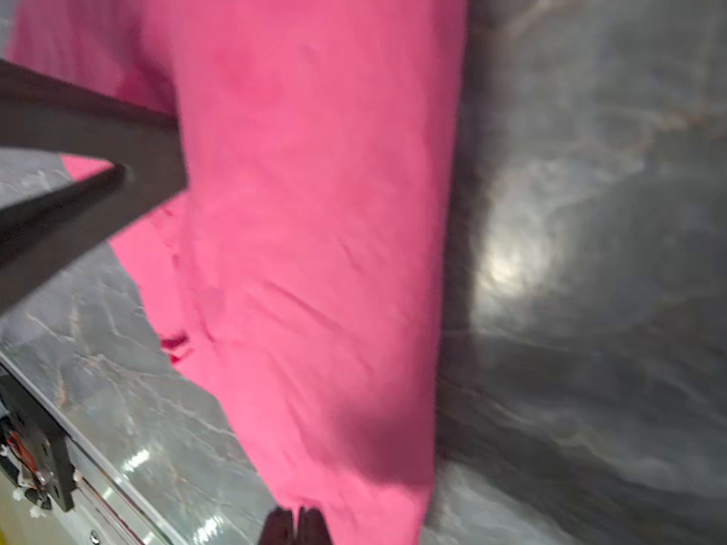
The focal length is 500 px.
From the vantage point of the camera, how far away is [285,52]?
0.072 m

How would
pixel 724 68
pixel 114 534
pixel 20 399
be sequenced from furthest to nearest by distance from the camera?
pixel 20 399
pixel 114 534
pixel 724 68

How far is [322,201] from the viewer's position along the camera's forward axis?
3.20 inches

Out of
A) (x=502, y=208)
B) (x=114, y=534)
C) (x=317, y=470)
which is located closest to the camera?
(x=502, y=208)

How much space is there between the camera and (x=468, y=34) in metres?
0.076

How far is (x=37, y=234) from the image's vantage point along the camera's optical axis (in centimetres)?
10.3

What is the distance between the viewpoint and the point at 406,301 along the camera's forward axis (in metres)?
0.084

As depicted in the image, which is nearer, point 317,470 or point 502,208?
point 502,208

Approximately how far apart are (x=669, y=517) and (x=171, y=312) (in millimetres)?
124

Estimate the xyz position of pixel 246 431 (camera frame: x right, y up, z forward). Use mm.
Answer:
(-29, -36, 120)

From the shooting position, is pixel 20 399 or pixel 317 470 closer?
pixel 317 470

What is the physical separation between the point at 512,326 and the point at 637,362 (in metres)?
0.018

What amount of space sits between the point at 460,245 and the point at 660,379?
3.4 centimetres

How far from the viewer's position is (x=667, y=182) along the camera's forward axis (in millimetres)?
70

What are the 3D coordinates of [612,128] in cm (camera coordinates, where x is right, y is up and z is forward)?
(3.2, 1.8, 7.1)

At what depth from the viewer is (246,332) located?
104mm

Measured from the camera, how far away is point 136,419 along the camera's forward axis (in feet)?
0.674

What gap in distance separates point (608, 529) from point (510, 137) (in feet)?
0.214

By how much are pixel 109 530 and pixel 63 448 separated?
0.056 metres

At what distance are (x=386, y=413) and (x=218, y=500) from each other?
118mm

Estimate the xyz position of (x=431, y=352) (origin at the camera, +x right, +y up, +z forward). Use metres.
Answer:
(0.011, -0.013, 0.092)

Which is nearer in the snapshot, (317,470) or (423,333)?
(423,333)

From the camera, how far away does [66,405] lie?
0.262 m
